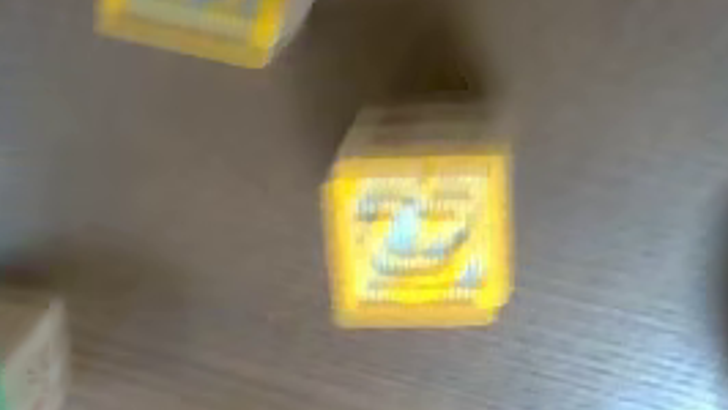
### i need the depth for the spot at pixel <171, 58>
Roughly is fine. Answer in a sentence.
I'd say 7 in.

### The spot at pixel <469, 384> — depth? Roughly is fine. Answer in a sentence.
It's about 8 in away.

### Could you work out the distance between the spot at pixel <562, 69> and the spot at pixel <469, 384>? Roughly is fine. Tell me briefly.
About 3 in, straight-line.

### whether the spot at pixel <562, 69> is farther from the viewer than the spot at pixel <198, 1>
yes

### So how far is the spot at pixel <411, 15> from the spot at pixel <171, 58>? Roughly is fine. Answer in a sentence.
I'd say 2 in.

### distance camera the spot at pixel <411, 15>
Roughly is fine. Tell me briefly.
Approximately 7 in.

